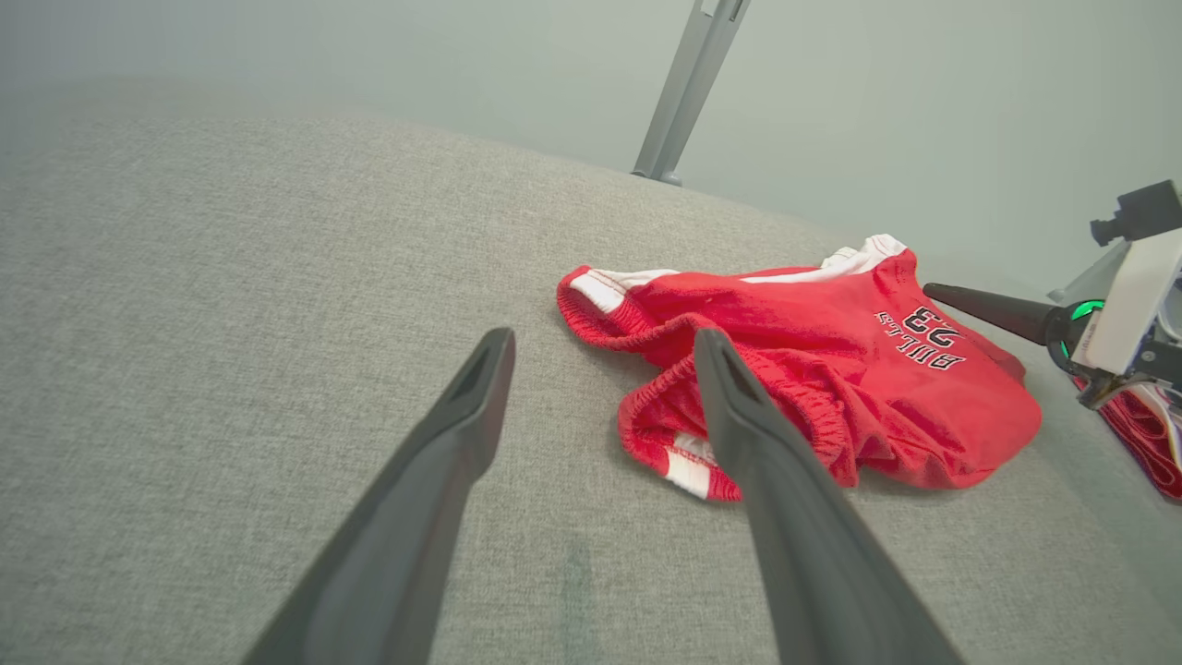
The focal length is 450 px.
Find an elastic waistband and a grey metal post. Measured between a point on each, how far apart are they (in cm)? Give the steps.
Elastic waistband: at (665, 434), depth: about 19.2 cm
Grey metal post: at (688, 88), depth: about 64.0 cm
Gap in the image plane: about 38.9 cm
Depth gap = 64.0 - 19.2 = 44.8 cm
Distance = sqrt(gap in the image plane^2 + depth gap^2) = sqrt(38.9^2 + 44.8^2) = 59.3 cm
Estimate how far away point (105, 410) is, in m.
0.15
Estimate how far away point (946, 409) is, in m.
0.22
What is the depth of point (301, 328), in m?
0.19
